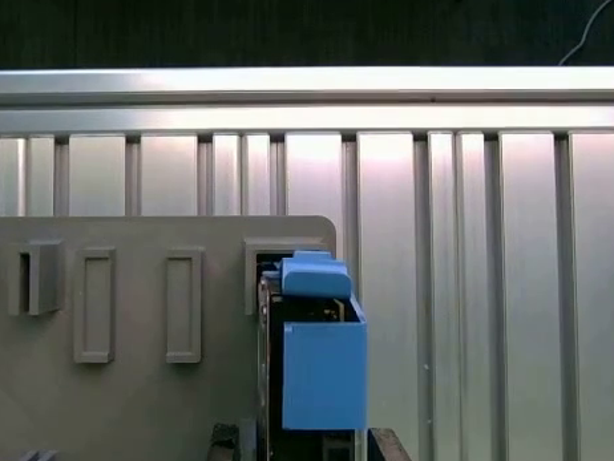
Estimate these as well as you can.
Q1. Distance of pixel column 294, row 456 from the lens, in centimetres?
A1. ~13.0 cm

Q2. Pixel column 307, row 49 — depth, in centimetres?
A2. ~110.8 cm

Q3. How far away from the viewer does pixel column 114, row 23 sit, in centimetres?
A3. ~107.1 cm

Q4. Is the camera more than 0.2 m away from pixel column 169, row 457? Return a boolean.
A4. True

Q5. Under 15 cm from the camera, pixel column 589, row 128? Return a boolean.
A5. False

